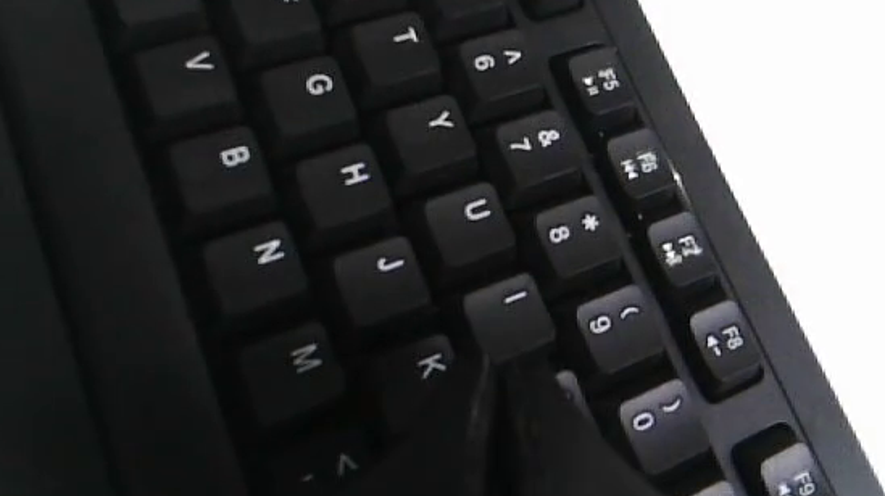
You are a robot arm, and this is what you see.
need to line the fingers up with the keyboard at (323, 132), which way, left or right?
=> Left!
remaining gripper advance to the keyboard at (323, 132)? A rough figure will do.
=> Approximately 4 centimetres.
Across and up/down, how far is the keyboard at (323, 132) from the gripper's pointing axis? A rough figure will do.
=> 3 centimetres left and 4 centimetres up.
